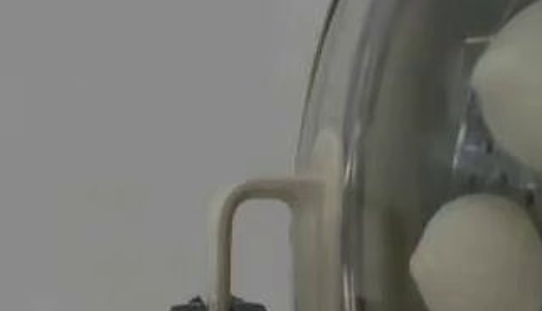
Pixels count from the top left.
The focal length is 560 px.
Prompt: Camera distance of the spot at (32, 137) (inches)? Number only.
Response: 19.8

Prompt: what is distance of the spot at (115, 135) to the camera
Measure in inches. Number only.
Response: 20.2

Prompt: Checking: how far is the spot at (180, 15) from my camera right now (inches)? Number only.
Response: 20.4

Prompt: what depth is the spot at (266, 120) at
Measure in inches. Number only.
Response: 21.1

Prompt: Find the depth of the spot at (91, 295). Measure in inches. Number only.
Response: 19.8

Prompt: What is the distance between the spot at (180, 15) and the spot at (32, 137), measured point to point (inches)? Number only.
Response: 7.1

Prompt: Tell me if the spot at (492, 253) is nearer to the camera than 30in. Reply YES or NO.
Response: YES.

